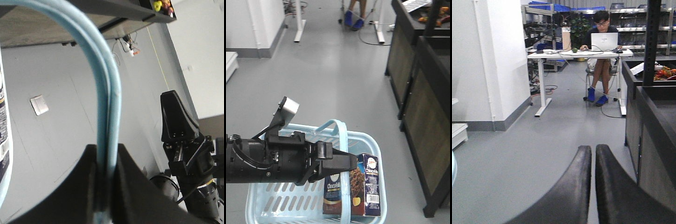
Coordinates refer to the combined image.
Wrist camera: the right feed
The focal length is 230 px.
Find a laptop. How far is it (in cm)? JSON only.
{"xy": [604, 41], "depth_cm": 283.3}
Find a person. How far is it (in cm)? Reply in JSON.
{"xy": [601, 28], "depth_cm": 319.8}
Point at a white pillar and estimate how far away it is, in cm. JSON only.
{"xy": [499, 61], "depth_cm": 239.3}
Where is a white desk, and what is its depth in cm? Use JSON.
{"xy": [578, 53], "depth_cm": 273.5}
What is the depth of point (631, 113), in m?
1.755
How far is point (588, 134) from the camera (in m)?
2.372
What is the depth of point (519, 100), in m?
2.937
